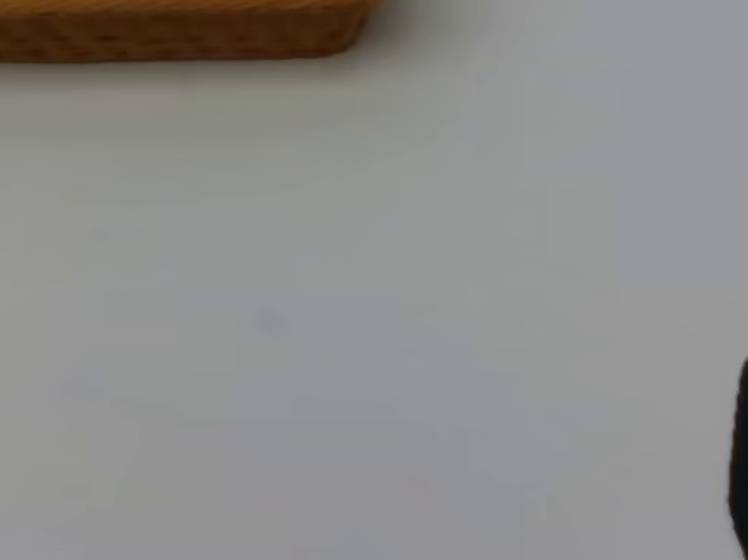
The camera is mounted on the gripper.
Q1. Is the orange basket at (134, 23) at a distance of less than 100 cm from the tips of the gripper fingers?
A1. Yes.

